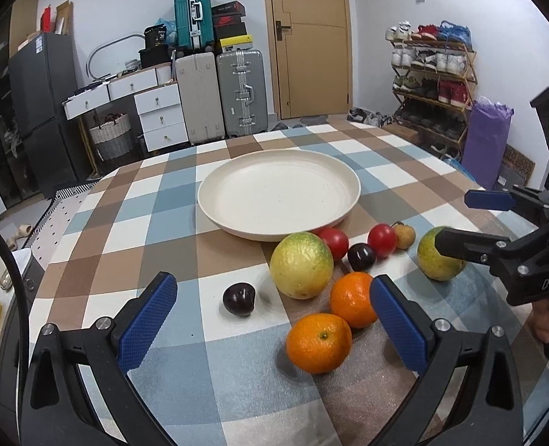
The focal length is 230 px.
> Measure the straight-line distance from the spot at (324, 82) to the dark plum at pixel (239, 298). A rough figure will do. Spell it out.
Two hundred fifty-four centimetres
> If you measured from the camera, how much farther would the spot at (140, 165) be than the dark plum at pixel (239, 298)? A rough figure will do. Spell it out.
Twenty-seven centimetres
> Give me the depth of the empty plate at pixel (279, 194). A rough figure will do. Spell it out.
Thirty centimetres
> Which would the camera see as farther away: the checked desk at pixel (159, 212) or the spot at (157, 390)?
The checked desk at pixel (159, 212)
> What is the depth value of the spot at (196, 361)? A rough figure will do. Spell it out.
Fourteen centimetres
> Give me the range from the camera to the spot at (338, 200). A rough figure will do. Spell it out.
Twenty-eight centimetres
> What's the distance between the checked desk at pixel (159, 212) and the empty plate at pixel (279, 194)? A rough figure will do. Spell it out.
Seventeen centimetres
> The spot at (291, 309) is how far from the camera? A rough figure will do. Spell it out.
Seventeen centimetres
